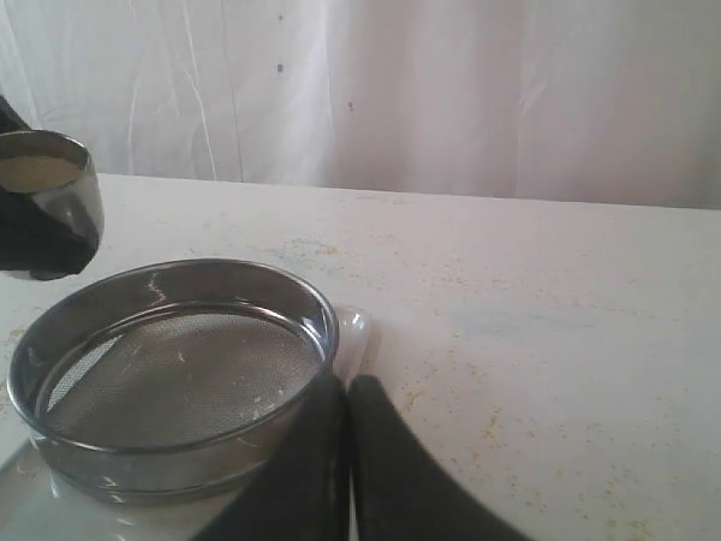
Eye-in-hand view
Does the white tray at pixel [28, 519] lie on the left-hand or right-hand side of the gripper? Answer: left
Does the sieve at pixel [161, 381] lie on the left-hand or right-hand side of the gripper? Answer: left
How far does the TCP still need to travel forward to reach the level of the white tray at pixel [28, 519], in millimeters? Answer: 160 millimeters
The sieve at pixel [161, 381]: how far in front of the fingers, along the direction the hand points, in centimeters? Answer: 27.0 centimeters
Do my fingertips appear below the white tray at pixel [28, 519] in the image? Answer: no
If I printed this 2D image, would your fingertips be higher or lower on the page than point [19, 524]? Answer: higher
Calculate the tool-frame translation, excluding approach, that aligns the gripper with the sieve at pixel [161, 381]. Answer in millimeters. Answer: left 123 millimeters; down 154 millimeters
